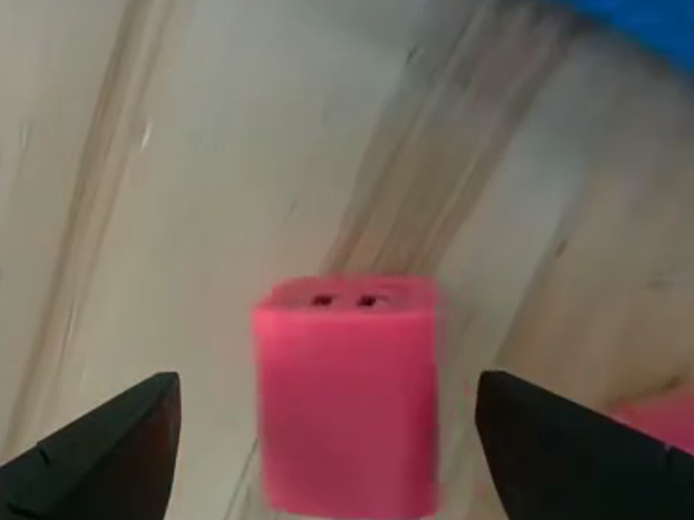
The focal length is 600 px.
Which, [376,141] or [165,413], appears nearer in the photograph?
[165,413]

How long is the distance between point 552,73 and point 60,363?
4.94 inches

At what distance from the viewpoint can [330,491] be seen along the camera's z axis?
107 mm

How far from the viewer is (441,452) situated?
0.14 metres

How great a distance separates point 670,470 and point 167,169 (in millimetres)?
103

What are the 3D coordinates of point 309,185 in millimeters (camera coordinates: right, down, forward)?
(-8, -16, 130)

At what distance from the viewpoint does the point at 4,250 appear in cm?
12.7

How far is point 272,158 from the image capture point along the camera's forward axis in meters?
0.13

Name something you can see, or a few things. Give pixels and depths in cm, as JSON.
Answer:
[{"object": "small red plastic plug block", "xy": [348, 395], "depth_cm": 10.4}]

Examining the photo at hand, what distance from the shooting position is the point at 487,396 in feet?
0.35

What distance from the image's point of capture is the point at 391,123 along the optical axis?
0.423 feet

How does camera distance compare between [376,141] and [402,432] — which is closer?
[402,432]

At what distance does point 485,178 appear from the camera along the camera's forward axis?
0.436ft

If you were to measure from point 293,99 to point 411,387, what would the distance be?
6.4cm

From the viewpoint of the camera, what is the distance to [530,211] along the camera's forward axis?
135 millimetres

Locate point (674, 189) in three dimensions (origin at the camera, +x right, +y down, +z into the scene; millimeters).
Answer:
(69, -15, 137)

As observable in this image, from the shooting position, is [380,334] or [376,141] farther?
[376,141]
